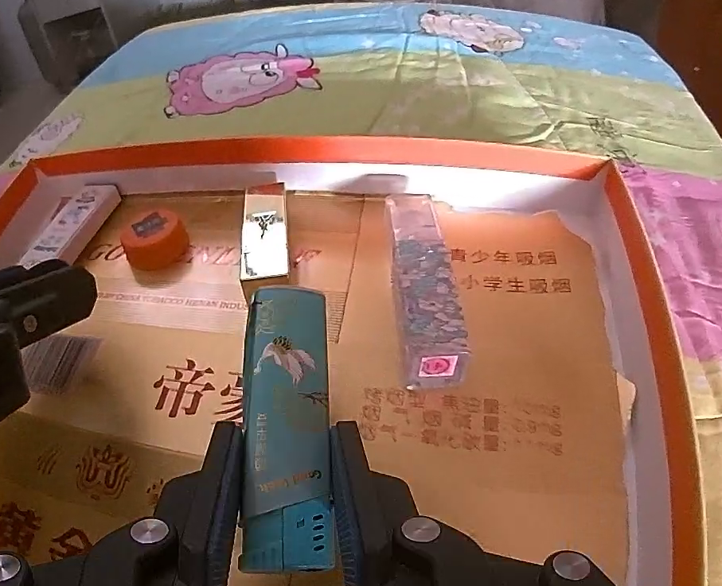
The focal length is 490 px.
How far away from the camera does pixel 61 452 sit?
0.145 metres

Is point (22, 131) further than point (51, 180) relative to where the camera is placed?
Yes

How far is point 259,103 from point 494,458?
10.16 inches

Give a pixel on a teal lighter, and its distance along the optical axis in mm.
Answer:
(285, 425), 118 mm

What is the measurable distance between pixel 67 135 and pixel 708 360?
414 mm

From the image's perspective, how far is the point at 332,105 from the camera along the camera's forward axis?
292mm

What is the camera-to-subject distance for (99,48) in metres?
1.555

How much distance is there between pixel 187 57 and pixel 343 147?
0.849 feet

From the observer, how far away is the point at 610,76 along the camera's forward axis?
12.69 inches

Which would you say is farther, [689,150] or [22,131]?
[22,131]

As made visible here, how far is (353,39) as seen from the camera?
360 millimetres

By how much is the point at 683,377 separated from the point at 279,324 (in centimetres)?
12.4

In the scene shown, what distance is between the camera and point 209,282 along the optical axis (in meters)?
0.194

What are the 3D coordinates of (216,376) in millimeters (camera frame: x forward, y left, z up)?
(164, 50, -29)

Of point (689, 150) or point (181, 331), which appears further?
point (689, 150)

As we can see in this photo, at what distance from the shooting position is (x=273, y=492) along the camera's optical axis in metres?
0.108

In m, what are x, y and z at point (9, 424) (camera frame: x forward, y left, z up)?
(0.150, 0.135, -0.051)

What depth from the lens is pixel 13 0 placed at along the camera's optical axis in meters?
1.705
